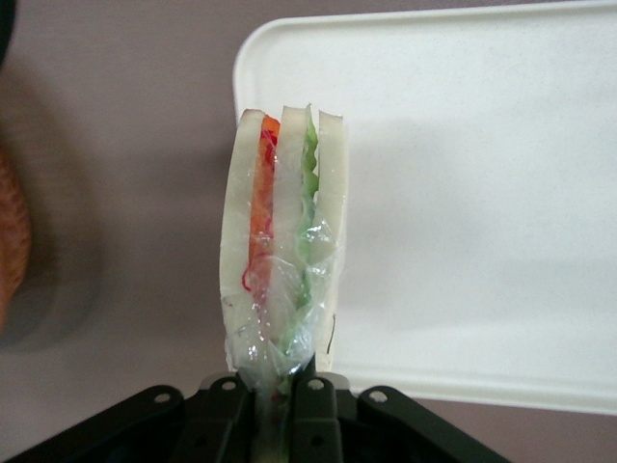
Need depth of the sandwich @ <283, 261> from the camera. In metres, please. Approximately 0.125 meters.
Need depth of pixel <395, 181> from the camera. In metres, please. Approximately 0.245 meters.
Need depth of pixel <320, 38> from the camera. In metres, please. Approximately 0.220 meters.
Need depth of pixel <474, 149> from the camera. In metres, please. Approximately 0.230 meters.
Need depth of pixel <296, 17> from the camera. In metres, please. Approximately 0.220 meters.
Need depth of pixel <471, 241> from the camera. In metres, please. Approximately 0.252 meters.
